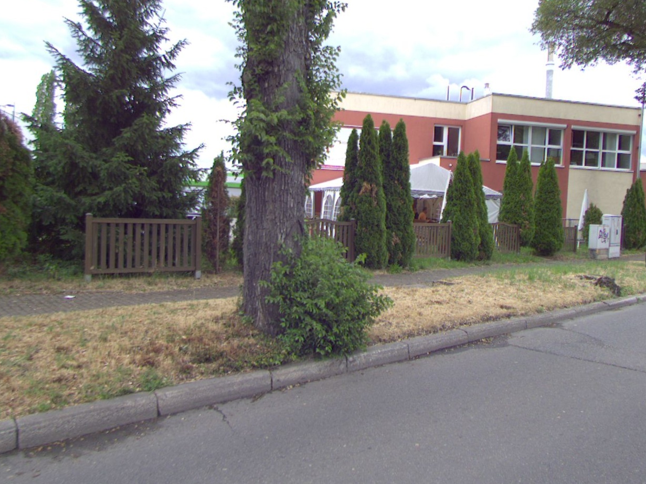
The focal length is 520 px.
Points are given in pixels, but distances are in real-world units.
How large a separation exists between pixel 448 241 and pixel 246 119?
10481 millimetres

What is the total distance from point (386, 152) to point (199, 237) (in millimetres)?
5534

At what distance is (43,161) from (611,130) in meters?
26.7

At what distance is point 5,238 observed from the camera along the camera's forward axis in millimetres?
8023

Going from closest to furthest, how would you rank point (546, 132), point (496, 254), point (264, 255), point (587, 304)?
point (264, 255) → point (587, 304) → point (496, 254) → point (546, 132)

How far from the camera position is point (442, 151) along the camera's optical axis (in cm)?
2599

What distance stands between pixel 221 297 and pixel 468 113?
2312cm

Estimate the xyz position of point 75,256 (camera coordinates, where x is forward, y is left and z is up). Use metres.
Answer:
(9.59, 4.60, -0.25)

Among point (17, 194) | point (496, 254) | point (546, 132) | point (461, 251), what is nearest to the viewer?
point (17, 194)

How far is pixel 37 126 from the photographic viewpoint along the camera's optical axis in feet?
34.7

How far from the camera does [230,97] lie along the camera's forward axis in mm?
4934

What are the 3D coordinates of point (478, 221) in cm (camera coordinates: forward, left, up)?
(1474, -436, 58)

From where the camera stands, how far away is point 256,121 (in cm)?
477

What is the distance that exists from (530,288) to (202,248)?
20.6ft

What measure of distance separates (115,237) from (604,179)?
25.3 m

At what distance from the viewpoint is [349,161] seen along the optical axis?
41.0 feet

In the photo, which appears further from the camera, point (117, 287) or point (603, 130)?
point (603, 130)

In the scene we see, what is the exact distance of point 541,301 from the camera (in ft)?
28.4

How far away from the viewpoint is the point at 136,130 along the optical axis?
31.9ft

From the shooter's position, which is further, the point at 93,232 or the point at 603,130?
the point at 603,130

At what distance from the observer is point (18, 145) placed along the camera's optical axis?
322 inches

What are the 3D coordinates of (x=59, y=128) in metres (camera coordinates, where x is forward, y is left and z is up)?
(9.72, 5.02, 2.07)

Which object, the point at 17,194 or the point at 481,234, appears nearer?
the point at 17,194
